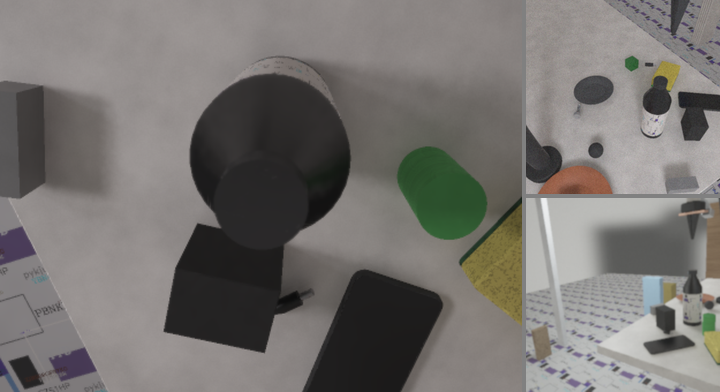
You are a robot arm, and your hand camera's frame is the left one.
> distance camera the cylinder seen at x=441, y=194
30.8 cm
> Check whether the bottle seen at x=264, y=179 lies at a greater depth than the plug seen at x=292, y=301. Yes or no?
No
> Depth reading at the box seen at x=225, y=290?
32.5 cm
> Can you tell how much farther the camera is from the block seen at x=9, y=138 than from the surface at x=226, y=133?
13.5 cm
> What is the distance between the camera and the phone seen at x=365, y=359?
40.9 cm
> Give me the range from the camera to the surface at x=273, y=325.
41.5 cm
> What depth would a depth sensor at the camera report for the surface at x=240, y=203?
18.1 cm
